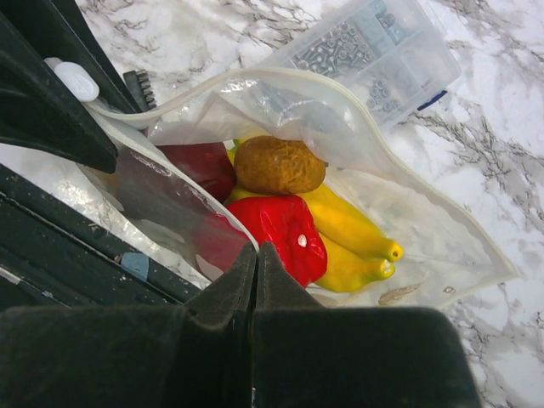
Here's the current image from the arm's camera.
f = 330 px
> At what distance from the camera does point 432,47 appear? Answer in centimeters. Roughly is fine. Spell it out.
Thirty-eight centimetres
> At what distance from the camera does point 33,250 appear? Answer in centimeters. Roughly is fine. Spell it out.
Thirty-six centimetres
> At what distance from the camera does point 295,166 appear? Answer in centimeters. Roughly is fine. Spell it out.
Nineteen centimetres
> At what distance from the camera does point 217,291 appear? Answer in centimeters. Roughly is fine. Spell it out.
Nine centimetres
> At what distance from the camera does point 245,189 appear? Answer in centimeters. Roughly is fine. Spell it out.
Twenty centimetres
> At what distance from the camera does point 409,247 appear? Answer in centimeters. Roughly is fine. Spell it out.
Forty centimetres
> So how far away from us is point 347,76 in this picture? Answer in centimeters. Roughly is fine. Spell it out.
Thirty-nine centimetres
